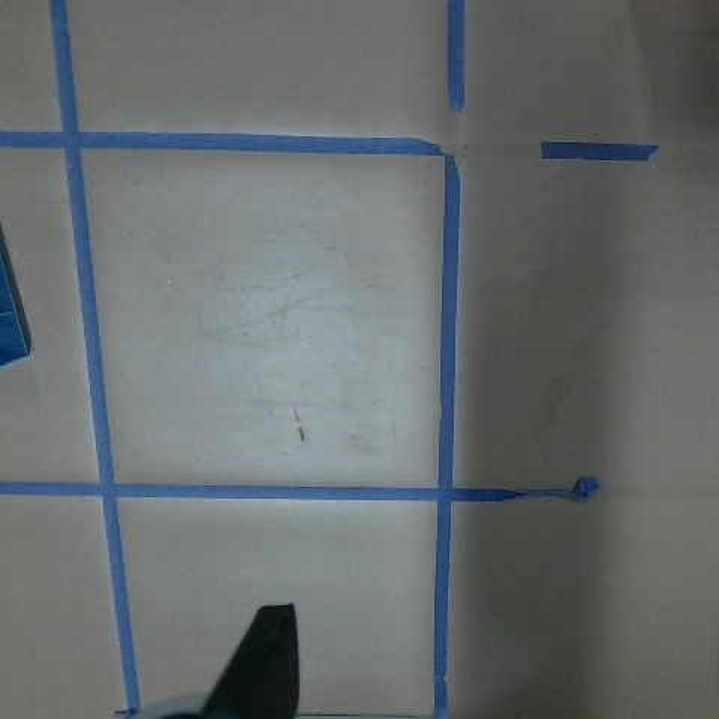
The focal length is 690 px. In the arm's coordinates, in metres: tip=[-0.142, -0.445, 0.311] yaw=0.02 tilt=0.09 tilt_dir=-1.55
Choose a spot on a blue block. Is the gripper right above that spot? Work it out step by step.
Blue block: at (0, 337)
Where the gripper would land: (480, 349)
Error right in the picture: about -0.314 m
Error up in the picture: about 0.020 m
Picture right, in the arm's axes = (cos(yaw), sin(yaw)) = (cos(0.02), sin(0.02)) = (1.000, 0.020)
Picture up, in the arm's axes = (-sin(yaw), cos(yaw)) = (-0.020, 1.000)
Move = error right * picture right + error up * picture up = -0.314 * (1.000, 0.020) + 0.020 * (-0.020, 1.000) = (-0.314, 0.014) m
New position = tip + move = (-0.142, -0.445) + (-0.314, 0.014) = (-0.456, -0.431) m
Length of the move = sqrt((-0.314)^2 + 0.014^2) = 0.314 m
Lined up (within 0.02 m)? 0.314 >= 0.02, so no
